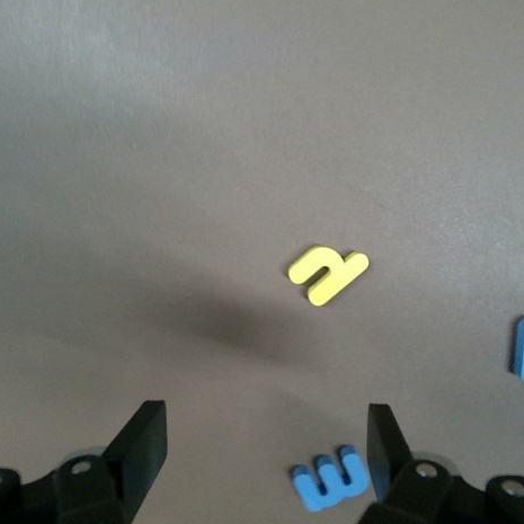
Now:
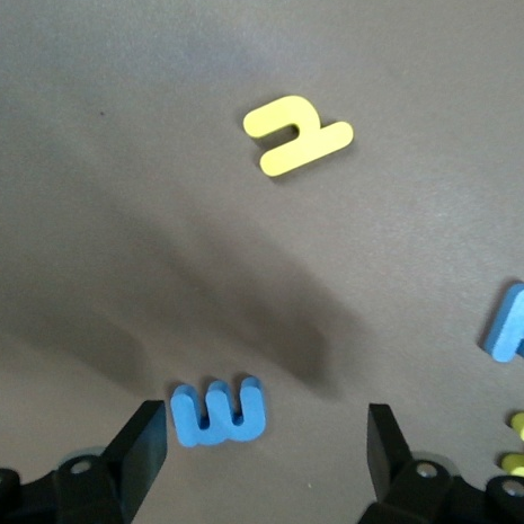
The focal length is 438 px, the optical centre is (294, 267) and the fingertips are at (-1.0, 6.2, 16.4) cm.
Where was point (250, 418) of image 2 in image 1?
[355, 477]
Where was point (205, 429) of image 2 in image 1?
[325, 495]
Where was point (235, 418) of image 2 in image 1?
[344, 480]
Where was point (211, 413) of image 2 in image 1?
[325, 481]
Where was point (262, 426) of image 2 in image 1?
[366, 481]
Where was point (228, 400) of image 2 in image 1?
[335, 468]
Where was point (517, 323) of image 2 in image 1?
out of view
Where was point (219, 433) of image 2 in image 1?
[336, 494]
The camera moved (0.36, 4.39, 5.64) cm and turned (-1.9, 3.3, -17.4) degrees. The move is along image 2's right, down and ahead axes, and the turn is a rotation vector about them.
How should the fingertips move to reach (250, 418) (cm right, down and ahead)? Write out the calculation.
Same point in image 1: (355, 477)
Lens distortion: small
With the camera's turn undone = (355, 477) rotated by (1.9, -3.3, 17.4) degrees = (267, 464)
Parallax in y = 464 − 418 = 46 px
Pixels from centre = 464 − 267 = 197 px
Depth = (focal length × move down − pixels from centre × move ahead) / parallax = (438 × 4.39 − 197 × 5.64) / 46 = (1922.82 − 1111.08) / 46 = 811.74 / 46 = 17.6 cm
Right of the camera = (x − centre x) × depth / focal length = (250 − 294) × 17.6 / 438 = -1.8 cm
Down from the camera = (y − centre y) × depth / focal length = (418 − 267) × 17.6 / 438 = 6.1 cm
From the fingertips = (right, down, depth) − fingertips = (-1.8, 6.1, 17.6) − (-1.0, 6.2, 16.4) = (-0.8, -0.1, 1.2) cm
Between the fingers? maybe
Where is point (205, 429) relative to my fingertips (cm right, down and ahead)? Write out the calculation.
Same point in image 1: (325, 495)
Lens distortion: small
With the camera's turn undone = (325, 495) rotated by (1.9, -3.3, 17.4) degrees = (233, 473)
Parallax in y = 473 − 429 = 44 px
Pixels from centre = 473 − 267 = 206 px
Depth = (focal length × move down − pixels from centre × move ahead) / parallax = (438 × 4.39 − 206 × 5.64) / 44 = (1922.82 − 1161.84) / 44 = 760.98 / 44 = 17.3 cm
Right of the camera = (x − centre x) × depth / focal length = (205 − 294) × 17.3 / 438 = -3.5 cm
Down from the camera = (y − centre y) × depth / focal length = (429 − 267) × 17.3 / 438 = 6.4 cm
From the fingertips = (right, down, depth) − fingertips = (-3.5, 6.4, 17.3) − (-1.0, 6.2, 16.4) = (-2.5, 0.2, 0.9) cm
Between the fingers? maybe
